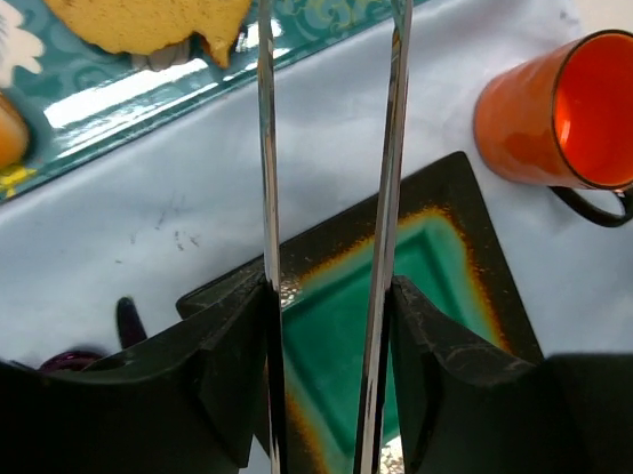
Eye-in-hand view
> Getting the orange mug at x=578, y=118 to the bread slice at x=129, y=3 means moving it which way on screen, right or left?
left
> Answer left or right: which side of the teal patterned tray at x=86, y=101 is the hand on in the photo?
right
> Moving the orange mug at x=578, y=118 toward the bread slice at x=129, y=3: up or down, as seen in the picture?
up
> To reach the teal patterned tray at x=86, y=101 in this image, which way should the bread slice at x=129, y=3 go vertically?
down
